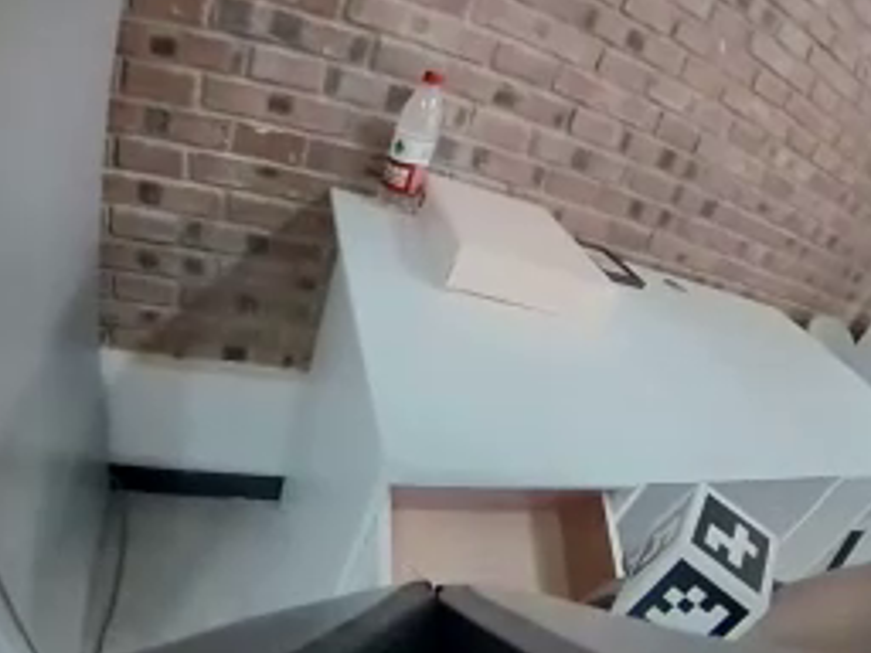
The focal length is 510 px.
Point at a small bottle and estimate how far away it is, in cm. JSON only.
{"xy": [420, 127], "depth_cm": 75.2}
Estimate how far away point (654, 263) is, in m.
1.114
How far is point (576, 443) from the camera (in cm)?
47.2
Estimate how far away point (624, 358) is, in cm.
65.7
